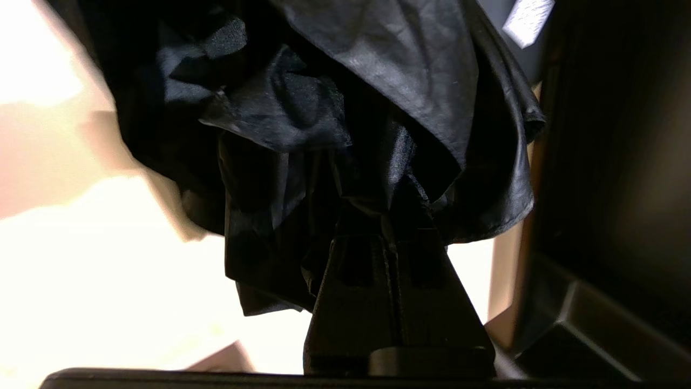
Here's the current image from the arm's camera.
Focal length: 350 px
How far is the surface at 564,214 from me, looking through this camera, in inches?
14.8in.
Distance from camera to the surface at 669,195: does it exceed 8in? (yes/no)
Yes.
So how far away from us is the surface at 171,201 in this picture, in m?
0.175m.
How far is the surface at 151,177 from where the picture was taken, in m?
0.165m.
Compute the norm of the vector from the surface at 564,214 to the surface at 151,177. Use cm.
38.9cm.
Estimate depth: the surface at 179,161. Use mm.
141mm.
